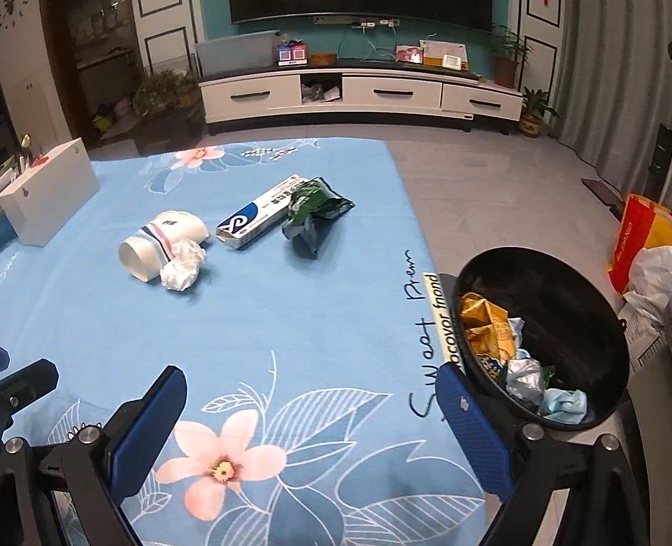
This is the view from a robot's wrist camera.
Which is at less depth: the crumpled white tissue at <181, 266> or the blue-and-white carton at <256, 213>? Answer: crumpled white tissue
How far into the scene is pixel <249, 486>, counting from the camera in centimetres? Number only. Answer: 17.2
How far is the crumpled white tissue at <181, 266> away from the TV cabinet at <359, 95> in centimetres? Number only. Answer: 173.2
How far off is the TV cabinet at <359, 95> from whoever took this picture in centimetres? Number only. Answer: 164.4
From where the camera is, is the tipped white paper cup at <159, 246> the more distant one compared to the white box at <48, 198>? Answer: No
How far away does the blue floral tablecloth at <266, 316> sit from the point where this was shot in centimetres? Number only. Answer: 27.5
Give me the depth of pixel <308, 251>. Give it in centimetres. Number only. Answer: 33.6
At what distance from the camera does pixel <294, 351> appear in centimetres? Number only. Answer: 25.0
